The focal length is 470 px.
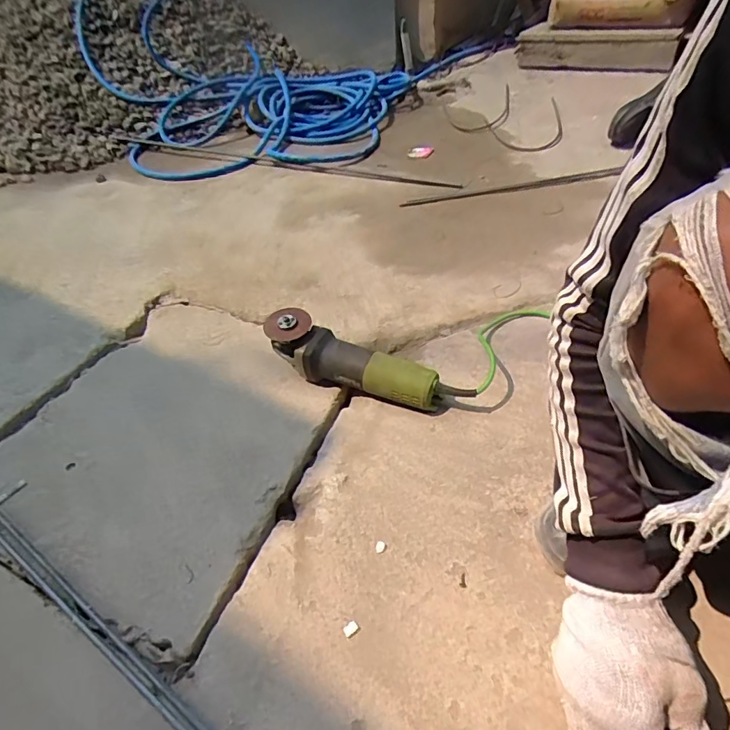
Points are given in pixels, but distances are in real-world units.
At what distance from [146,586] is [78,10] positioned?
1.71 m

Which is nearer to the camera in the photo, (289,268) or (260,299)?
(260,299)

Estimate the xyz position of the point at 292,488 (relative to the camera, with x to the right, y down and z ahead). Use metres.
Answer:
(-0.103, 0.176, 0.668)

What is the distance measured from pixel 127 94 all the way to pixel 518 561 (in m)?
2.15

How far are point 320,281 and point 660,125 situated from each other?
816 millimetres

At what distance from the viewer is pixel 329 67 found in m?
2.19

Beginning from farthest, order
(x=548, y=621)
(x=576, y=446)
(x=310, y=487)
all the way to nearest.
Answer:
(x=310, y=487) > (x=548, y=621) > (x=576, y=446)

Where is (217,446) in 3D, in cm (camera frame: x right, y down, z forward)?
(-22.5, 12.4, 71.8)

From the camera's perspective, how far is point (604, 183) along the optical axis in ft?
3.92

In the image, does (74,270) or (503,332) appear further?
(74,270)

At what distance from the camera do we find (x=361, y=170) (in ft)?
4.97

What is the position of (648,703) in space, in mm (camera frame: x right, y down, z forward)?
(200, 239, 331)

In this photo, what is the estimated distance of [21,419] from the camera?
0.80 meters

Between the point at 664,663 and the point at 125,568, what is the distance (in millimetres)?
581

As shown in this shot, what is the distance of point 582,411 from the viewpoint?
0.38 meters

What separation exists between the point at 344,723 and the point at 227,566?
22.1 centimetres

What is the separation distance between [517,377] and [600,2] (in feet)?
4.94

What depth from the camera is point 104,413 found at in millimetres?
795

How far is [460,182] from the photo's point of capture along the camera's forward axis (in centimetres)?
133.4

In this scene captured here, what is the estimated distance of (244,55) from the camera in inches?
79.74

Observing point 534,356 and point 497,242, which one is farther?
point 497,242

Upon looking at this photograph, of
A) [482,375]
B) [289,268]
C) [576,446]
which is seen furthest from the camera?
[289,268]

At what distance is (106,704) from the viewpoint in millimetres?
475
